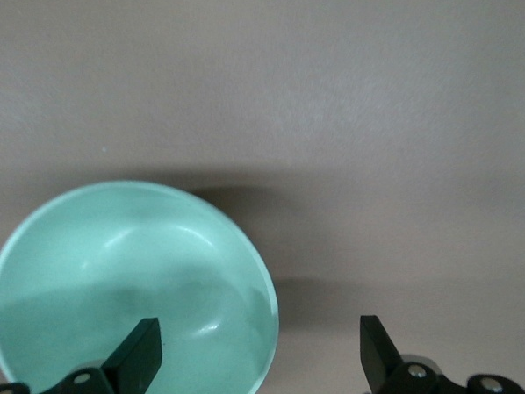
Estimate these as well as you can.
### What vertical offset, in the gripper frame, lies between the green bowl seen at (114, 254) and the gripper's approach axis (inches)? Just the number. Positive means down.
-0.9

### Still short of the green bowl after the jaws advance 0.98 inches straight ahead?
yep

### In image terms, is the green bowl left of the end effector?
yep

